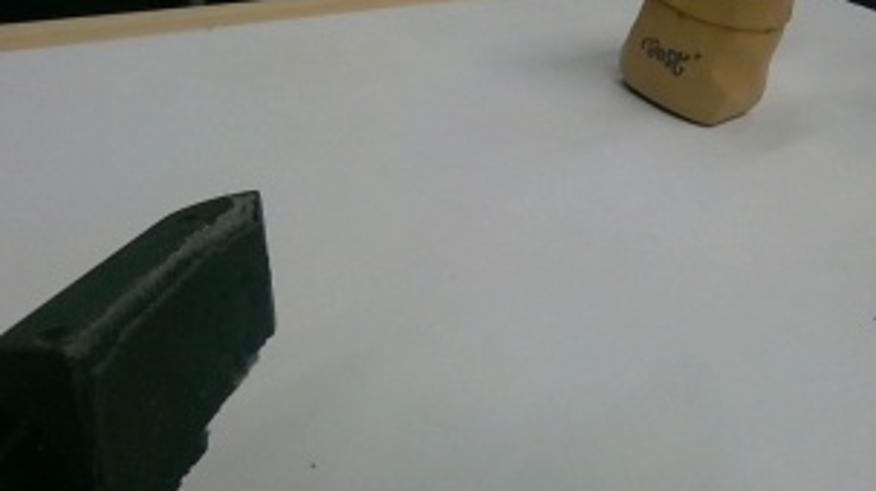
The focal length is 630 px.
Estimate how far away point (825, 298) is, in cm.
24.4
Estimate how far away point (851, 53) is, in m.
0.520
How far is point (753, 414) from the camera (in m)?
0.192
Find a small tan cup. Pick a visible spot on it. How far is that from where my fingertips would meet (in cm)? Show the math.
Where the fingertips would meet: at (573, 215), depth ≈ 11.4 cm
Small tan cup: at (706, 30), depth ≈ 32.7 cm
Forward = object depth - fingertip depth = 32.7 - 11.4 = 21.3 cm
Right of the fingertips ≈ 8.8 cm
Down from the fingertips ≈ -8.2 cm
Straight-line distance = √(forward² + right² + down²) = √(21.3² + 8.8² + (-8.2)²) = 24.5 cm
